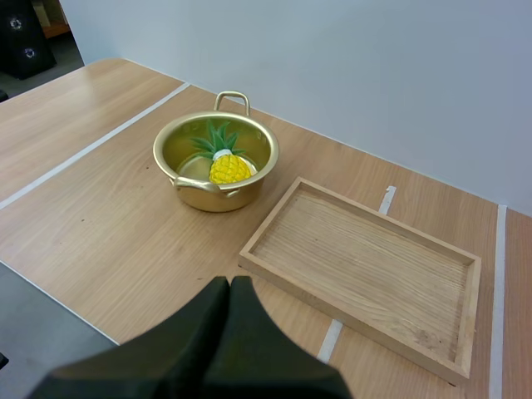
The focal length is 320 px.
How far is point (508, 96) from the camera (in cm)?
40.6
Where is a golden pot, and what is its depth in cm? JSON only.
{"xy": [174, 151], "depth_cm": 46.8}
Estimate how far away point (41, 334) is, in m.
0.962
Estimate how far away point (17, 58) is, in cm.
176.8
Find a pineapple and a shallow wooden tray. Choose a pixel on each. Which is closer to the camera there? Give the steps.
Pineapple: pixel (229, 168), depth ≈ 42.4 cm
Shallow wooden tray: pixel (392, 282), depth ≈ 38.4 cm
Depths: 38.4 < 42.4
Answer: shallow wooden tray
